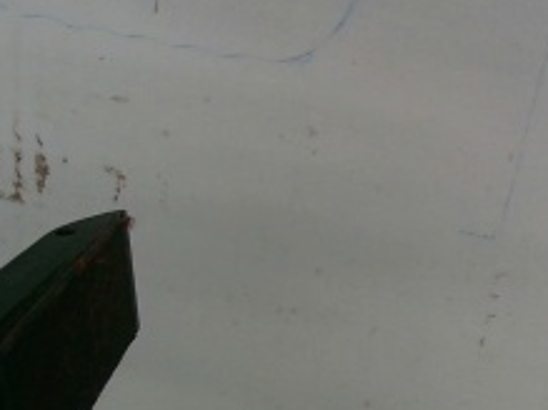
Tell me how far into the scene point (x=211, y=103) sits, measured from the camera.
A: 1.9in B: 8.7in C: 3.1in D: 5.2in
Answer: B
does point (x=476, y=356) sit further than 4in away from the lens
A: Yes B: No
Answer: A
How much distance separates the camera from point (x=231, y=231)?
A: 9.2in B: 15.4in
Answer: A
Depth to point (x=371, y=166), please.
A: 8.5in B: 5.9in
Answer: A
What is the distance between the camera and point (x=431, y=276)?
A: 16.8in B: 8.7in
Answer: B
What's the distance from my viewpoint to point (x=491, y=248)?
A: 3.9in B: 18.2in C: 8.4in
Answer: C
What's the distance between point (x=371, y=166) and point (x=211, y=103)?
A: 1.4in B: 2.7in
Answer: B
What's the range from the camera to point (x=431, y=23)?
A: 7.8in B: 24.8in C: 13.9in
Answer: A
